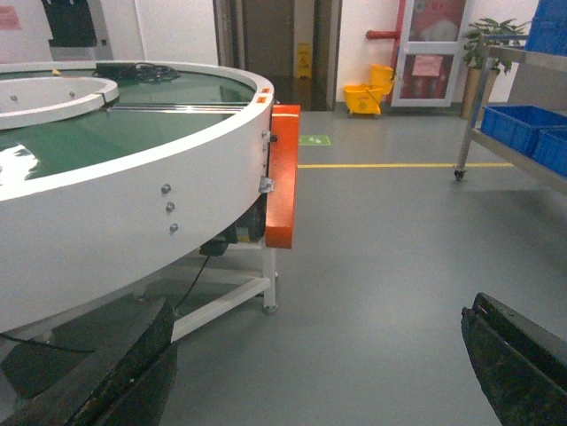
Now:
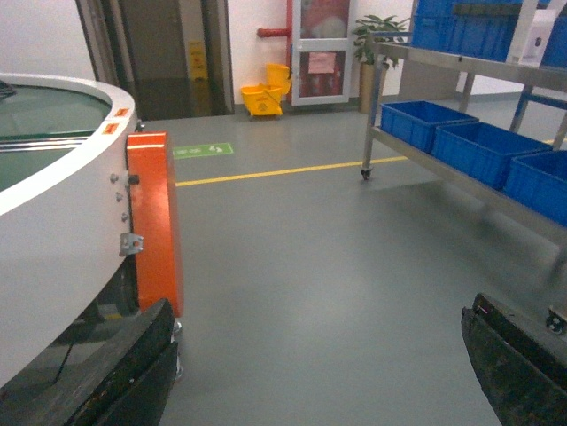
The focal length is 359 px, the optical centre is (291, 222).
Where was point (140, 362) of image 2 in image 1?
on the gripper
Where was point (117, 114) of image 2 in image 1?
[262, 91]
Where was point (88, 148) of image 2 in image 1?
[248, 111]
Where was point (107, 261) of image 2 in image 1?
[249, 193]
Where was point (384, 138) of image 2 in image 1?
[482, 139]
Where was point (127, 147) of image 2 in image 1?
[271, 114]
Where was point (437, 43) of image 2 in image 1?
[554, 46]
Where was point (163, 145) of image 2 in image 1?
[297, 115]
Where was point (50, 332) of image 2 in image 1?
[218, 227]
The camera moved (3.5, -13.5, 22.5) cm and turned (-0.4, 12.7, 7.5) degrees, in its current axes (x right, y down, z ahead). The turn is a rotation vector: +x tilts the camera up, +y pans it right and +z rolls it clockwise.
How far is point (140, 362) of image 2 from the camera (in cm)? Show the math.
Same point in image 1: it moves with the camera, so can't triangulate
Depth by eye ≈ 8.0 cm
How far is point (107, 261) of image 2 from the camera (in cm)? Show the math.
Same point in image 1: (249, 193)
Lens distortion: small
Without the rotation = (249, 193) rotated by (0.4, -12.7, -7.5) degrees = (161, 200)
Disparity in y = 200 − 261 = -61 px
Pixels from centre = 200 − 222 = -22 px
Depth = (focal length × move down − pixels from centre × move ahead) ÷ disparity = (359 × (-13.5) − (-22) × 22.5) ÷ (-61) = (-4846.5 − (-495)) ÷ (-61) = -4351.5 ÷ (-61) = 71.3 cm
